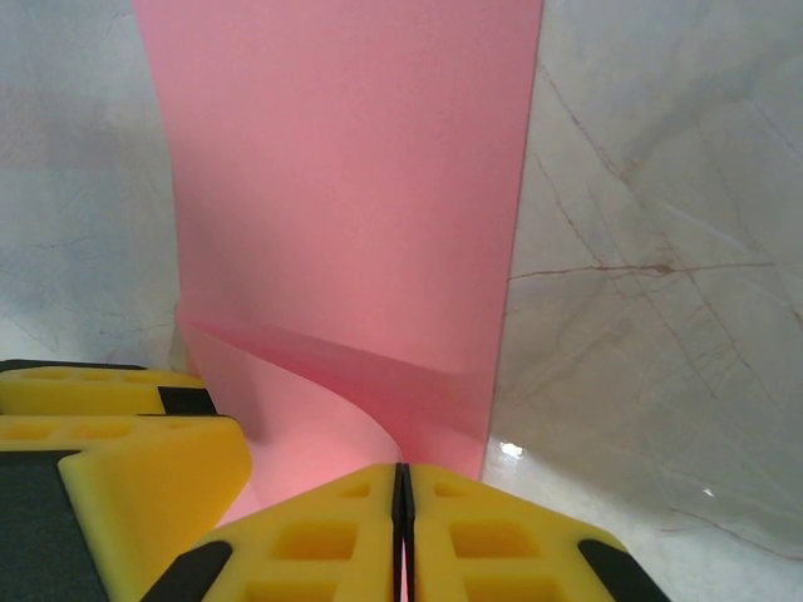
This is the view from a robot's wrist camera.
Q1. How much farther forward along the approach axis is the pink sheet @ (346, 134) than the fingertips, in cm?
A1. 4.1

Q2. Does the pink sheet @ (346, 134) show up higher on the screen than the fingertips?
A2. yep

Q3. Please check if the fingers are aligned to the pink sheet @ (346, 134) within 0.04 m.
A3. nope

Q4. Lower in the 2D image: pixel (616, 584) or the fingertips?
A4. pixel (616, 584)

